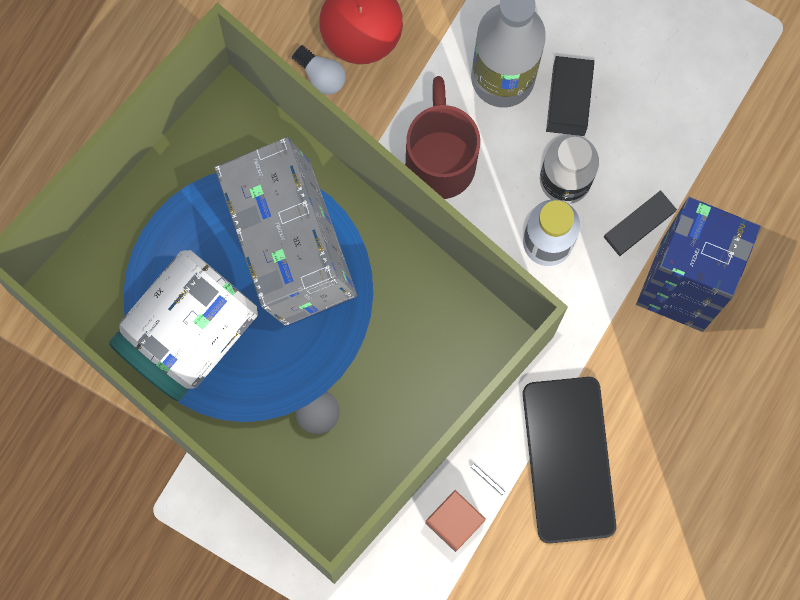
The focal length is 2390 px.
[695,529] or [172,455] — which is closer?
[695,529]

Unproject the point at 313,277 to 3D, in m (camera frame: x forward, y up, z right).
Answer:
(2.052, 0.019, -0.074)

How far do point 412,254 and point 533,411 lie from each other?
18.2 cm

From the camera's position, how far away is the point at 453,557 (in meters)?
2.15

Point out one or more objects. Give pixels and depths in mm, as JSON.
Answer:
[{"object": "block", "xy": [455, 520], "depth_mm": 2119}, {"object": "ball", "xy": [319, 414], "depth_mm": 2129}]

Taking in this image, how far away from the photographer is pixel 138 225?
219.6 cm

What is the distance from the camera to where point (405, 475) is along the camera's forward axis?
2160mm

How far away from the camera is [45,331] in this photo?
218.2cm

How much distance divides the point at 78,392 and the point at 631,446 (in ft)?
3.58

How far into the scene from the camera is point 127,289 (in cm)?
217.4

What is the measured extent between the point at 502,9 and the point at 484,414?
385mm

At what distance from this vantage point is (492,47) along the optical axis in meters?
2.07

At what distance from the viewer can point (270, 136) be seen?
2212mm

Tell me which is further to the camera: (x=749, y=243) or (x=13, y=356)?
(x=13, y=356)

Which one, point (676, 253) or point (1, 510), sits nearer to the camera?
point (676, 253)

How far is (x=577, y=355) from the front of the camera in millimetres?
2183

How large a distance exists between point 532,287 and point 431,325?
181mm

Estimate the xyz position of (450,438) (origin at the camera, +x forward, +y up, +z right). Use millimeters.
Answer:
(1998, -116, 42)
